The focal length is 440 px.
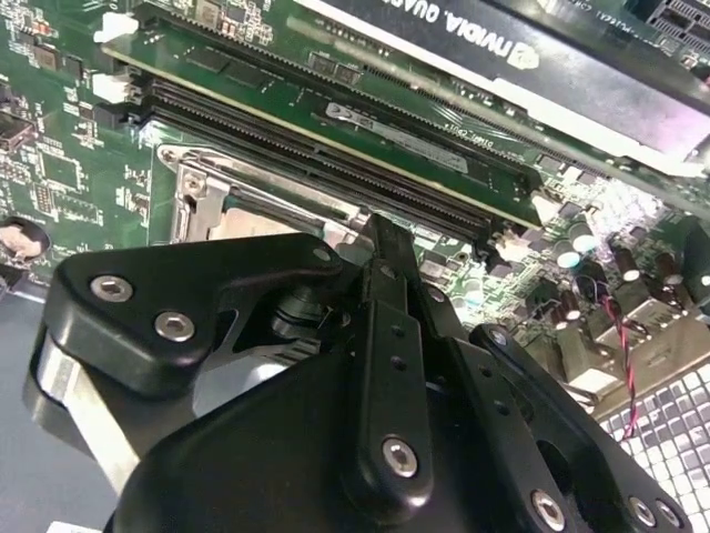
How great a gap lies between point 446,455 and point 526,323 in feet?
0.50

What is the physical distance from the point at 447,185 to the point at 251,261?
0.209ft

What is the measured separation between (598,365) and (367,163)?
131 millimetres

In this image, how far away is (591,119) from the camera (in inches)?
2.90

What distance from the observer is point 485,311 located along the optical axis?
21.1 centimetres

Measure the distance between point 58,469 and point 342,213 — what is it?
172mm

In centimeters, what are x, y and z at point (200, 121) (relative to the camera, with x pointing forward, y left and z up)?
(15.9, 5.6, 5.1)

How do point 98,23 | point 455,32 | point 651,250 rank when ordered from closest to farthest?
point 455,32, point 98,23, point 651,250

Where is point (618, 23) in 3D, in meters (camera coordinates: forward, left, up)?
(0.119, -0.073, 0.066)

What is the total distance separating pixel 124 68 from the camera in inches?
5.40

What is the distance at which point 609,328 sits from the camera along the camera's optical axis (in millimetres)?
187

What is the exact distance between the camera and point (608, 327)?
0.19 meters

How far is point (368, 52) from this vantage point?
0.07 meters

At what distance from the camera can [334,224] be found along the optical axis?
18.1 centimetres

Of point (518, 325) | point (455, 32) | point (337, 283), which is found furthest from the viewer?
point (518, 325)

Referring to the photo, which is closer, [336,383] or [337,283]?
[336,383]

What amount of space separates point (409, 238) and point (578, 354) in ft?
0.34

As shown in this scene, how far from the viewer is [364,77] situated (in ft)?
0.47

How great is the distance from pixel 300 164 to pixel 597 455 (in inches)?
5.06

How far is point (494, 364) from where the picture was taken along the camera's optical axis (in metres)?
0.10

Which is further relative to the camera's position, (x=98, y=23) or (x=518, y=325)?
(x=518, y=325)

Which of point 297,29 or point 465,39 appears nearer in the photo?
point 465,39

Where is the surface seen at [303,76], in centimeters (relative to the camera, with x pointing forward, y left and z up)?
(14.2, 1.6, 6.1)
